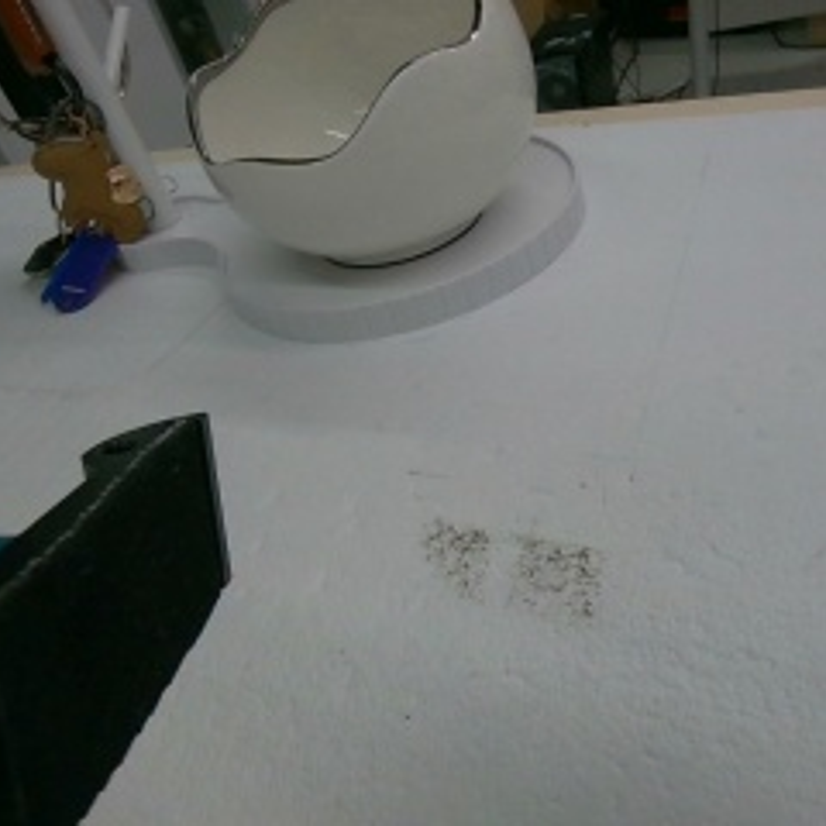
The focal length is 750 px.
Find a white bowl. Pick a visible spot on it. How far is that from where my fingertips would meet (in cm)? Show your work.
Where the fingertips would meet: pixel (554, 455), depth ~ 11.2 cm
White bowl: pixel (345, 180), depth ~ 25.2 cm
Ahead = object depth - fingertip depth = 25.2 - 11.2 = 14.0 cm
Right of the fingertips ~ -5.9 cm
Down from the fingertips ~ -8.5 cm
Total distance = sqrt(ahead**2 + right**2 + down**2) = sqrt(14.0**2 + (-5.9)**2 + (-8.5)**2) = 17.4 cm
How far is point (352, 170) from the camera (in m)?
0.250
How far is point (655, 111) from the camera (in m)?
0.433
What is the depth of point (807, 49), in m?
2.207
